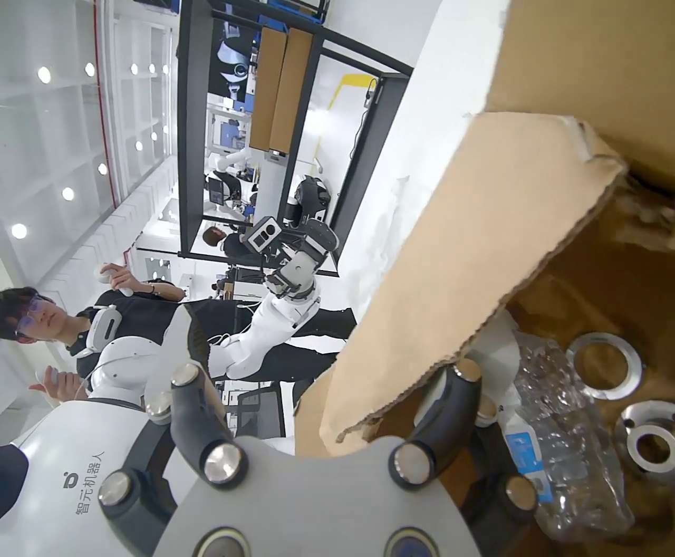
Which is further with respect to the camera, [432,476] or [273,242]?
[273,242]

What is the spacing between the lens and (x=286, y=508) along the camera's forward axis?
0.053m

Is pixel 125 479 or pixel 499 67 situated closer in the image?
pixel 125 479

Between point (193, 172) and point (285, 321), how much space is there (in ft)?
2.023

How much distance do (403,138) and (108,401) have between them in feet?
2.299

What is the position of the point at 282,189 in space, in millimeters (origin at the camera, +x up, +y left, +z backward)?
(293, 152, -826)

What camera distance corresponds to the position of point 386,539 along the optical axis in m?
0.048

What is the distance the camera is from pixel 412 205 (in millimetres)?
434

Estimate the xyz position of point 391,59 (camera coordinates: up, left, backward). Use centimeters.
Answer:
(65.5, -18.3, -71.5)

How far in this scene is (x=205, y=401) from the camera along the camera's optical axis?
0.245 ft

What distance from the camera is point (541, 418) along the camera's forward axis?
0.562 feet

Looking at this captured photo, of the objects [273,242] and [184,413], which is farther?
[273,242]

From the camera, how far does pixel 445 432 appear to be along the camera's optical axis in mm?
63

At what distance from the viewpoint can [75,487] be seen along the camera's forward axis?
0.303m

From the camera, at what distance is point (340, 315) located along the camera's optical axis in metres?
1.028

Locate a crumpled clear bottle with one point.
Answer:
(559,438)

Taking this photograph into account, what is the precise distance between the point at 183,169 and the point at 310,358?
793 millimetres

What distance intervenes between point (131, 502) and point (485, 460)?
0.317ft
